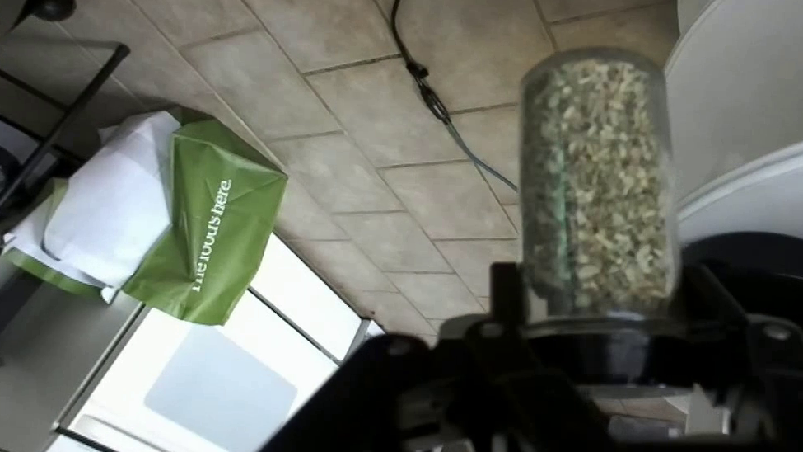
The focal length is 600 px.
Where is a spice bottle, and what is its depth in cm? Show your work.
Pixel: (600, 186)
Endpoints: (519, 187), (672, 180)
Size in pixels = sqrt((672 - 519)**2 + (187 - 180)**2) = 153 px
Real size ~ 3.8 cm
Depth = focal length * real size / size in pixels = 600 * 3.8 / 153 = 14.9 cm
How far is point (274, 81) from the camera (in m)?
1.46
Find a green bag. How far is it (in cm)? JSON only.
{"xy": [210, 228], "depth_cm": 159.5}
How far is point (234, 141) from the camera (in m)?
1.68
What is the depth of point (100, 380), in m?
1.59
